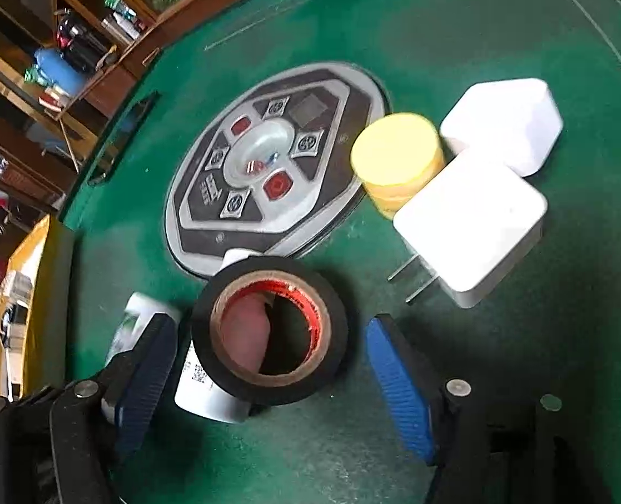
What's nearer the camera in this picture, the surface at (4, 209) or the surface at (146, 13)? Answer: The nearer one is the surface at (146, 13).
Determine the distance from the surface at (325, 66) to the surface at (4, 209). Use centimeters. Answer: Straight line: 417.5 cm.
Estimate the distance between the camera and the surface at (70, 282). Use centimeters. Answer: It's roughly 31.6 cm from the lens.
whether the surface at (325, 66) is farther from the viewer than the surface at (135, 42)
True or false? Answer: false
Need to know the nearer one: the surface at (151, 4) or the surface at (474, 118). Answer: The surface at (474, 118), by the look of it.
